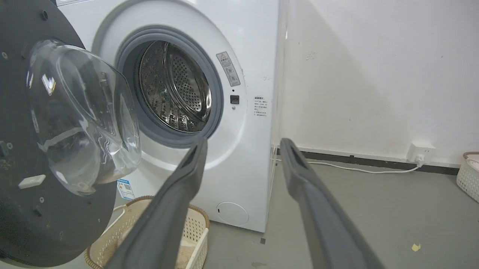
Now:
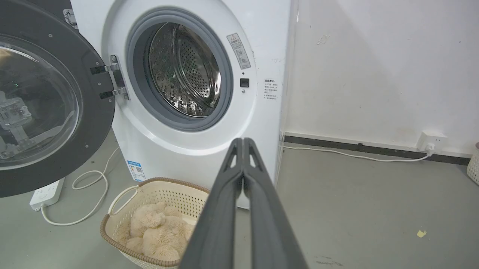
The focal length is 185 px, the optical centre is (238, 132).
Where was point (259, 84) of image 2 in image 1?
[249, 101]
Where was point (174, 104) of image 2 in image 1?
[165, 118]
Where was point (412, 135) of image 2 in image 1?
[402, 146]
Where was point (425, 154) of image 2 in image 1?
[415, 165]
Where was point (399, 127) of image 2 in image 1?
[389, 139]
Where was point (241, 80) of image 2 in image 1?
[231, 97]
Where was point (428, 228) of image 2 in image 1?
[423, 242]
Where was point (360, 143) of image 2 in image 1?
[351, 155]
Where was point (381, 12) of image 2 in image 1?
[366, 29]
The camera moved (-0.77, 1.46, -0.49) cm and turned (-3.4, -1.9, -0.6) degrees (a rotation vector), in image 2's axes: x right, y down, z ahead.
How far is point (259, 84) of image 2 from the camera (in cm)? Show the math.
Match in image 1: (249, 101)
Lens distortion: small
Corrected for the turn = (249, 101) rotated by (3.4, 1.9, 0.6) degrees = (256, 90)
Parallax in y = 90 - 84 = 6 px, too small to triangulate
Depth by eye ~ 43.1 cm
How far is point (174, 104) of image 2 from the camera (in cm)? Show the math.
Match in image 1: (165, 118)
Lens distortion: small
Corrected for the turn = (165, 118) rotated by (3.4, 1.9, 0.6) degrees = (172, 106)
Parallax in x = 172 - 174 = -2 px, too small to triangulate
Depth by eye ~ 68.4 cm
